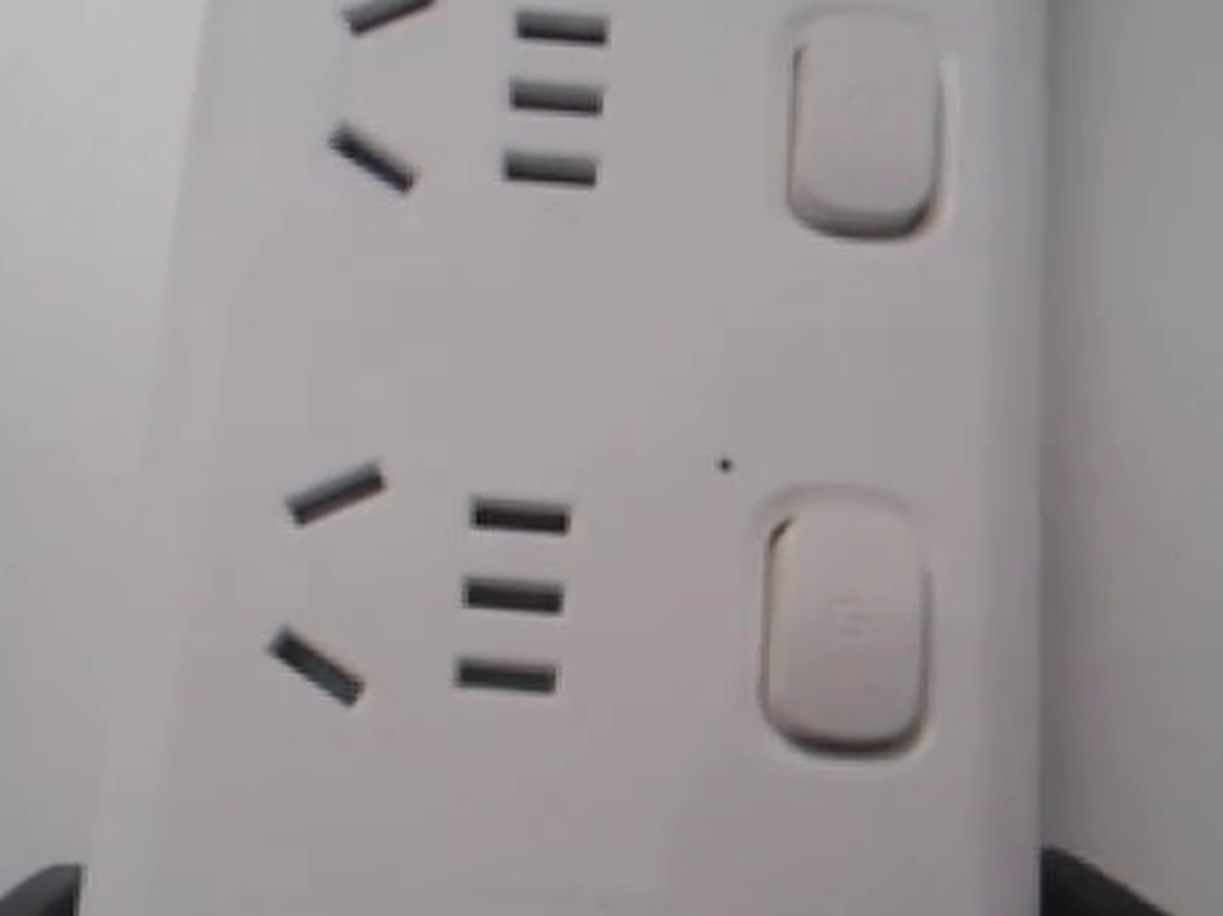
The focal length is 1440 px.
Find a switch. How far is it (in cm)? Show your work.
Position in the image: (864, 139)
Edge pixels: (794, 124), (940, 124)
Size in pixels = 940 - 794 = 146 px
Physical size ≈ 1.2 cm
Depth = focal length · physical size / size in pixels = 1440 · 1.2 / 146 = 11.8 cm
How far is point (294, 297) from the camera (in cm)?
11.4
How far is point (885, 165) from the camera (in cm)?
11.9
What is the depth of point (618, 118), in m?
0.118
